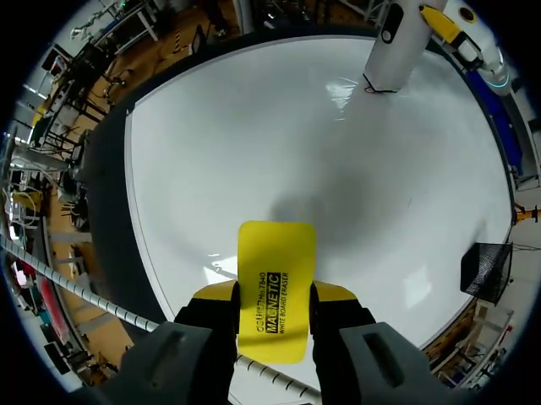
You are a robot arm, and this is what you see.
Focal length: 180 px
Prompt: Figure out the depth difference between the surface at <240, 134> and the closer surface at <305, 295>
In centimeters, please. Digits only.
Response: 9.4

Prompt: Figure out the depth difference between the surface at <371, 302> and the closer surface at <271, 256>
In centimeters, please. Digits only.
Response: 6.6

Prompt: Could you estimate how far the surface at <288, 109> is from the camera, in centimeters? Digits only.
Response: 18.9

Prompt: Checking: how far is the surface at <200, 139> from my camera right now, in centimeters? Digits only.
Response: 19.1

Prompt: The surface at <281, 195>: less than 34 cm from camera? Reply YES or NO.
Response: YES.

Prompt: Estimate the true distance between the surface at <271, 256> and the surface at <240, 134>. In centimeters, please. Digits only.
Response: 14.7

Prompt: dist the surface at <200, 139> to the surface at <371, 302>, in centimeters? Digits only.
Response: 28.2

